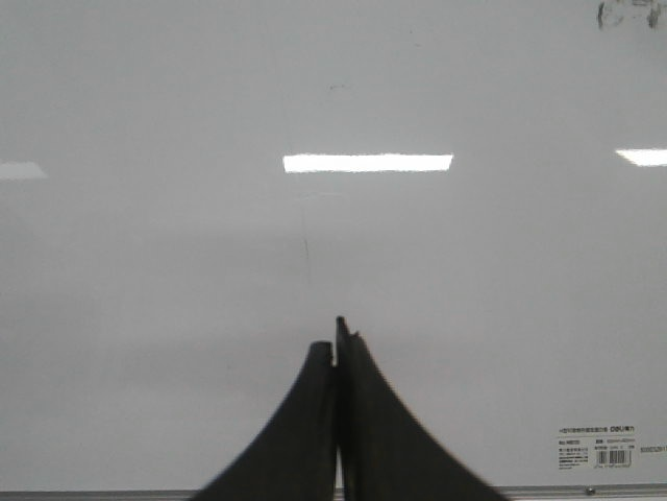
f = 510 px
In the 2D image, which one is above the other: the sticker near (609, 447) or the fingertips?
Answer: the fingertips
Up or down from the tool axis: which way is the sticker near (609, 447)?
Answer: down
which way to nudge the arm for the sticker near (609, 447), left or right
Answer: right
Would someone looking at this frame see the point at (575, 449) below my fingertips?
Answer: yes
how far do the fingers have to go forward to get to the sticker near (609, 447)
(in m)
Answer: 0.173 m
